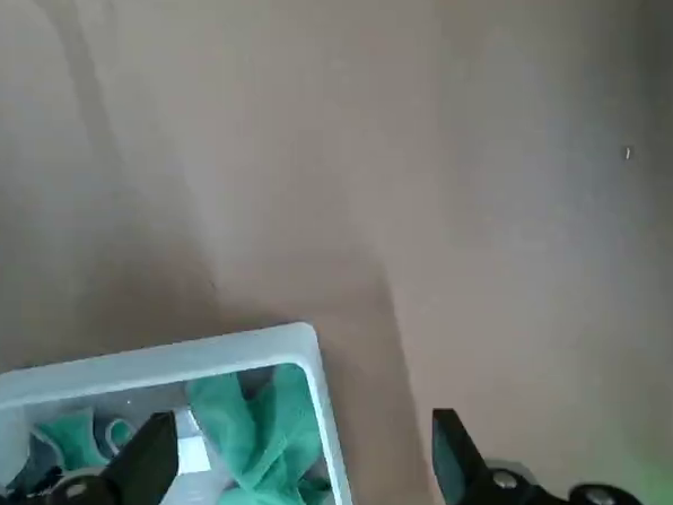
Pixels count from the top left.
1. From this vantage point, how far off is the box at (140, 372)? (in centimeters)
From the viewpoint of this photo, the box at (140, 372) is 31.0 centimeters away.
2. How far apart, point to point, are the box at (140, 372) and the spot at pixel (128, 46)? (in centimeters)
Measured in 3D, the distance from the box at (140, 372) to the spot at pixel (128, 46) is 25.0 centimeters.
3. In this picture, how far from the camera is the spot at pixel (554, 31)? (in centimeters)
The depth of the spot at pixel (554, 31) is 32.7 centimeters.
